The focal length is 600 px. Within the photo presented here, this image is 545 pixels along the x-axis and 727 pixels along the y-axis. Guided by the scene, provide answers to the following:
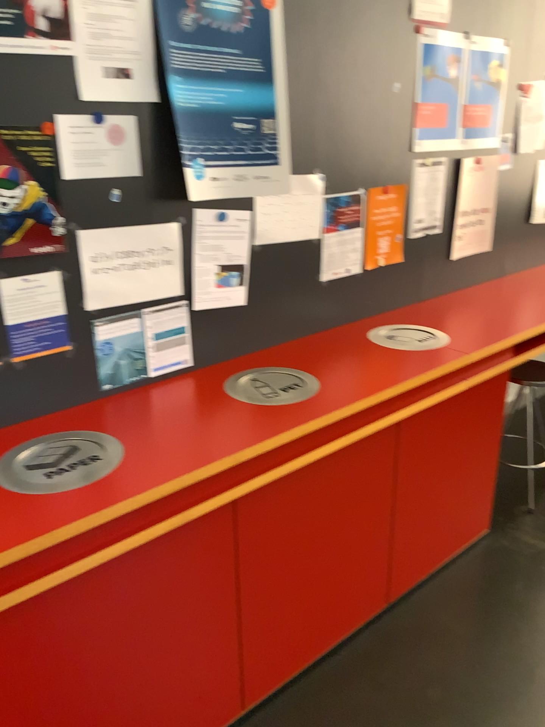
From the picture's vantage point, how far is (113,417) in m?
1.60

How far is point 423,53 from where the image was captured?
218 cm

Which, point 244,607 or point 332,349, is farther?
point 332,349

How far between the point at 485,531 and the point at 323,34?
1965 millimetres

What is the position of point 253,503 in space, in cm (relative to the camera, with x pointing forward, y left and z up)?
(151, 5, -37)

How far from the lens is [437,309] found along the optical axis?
2443 mm

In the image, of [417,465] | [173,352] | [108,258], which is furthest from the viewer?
[417,465]

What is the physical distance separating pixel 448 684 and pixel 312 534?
68cm

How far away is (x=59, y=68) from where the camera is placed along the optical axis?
140cm

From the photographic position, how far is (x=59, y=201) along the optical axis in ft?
4.85

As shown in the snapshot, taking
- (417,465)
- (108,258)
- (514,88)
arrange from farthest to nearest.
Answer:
(514,88) > (417,465) > (108,258)

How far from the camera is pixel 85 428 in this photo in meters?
1.53

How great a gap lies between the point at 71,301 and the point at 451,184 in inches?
64.7

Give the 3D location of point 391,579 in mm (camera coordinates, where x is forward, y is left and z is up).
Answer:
(2078, -415, -770)

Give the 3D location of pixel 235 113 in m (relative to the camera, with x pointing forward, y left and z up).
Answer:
(1.73, 0.10, 0.69)

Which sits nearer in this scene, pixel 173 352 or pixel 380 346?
pixel 173 352

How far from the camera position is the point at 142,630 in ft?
4.53

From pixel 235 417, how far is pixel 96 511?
1.57 feet

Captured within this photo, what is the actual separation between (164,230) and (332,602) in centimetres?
123

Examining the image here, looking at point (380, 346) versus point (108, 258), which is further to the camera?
point (380, 346)

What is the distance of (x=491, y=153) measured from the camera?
258 centimetres

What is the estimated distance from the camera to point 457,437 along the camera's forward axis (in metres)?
2.10

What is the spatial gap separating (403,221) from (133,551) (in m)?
1.65
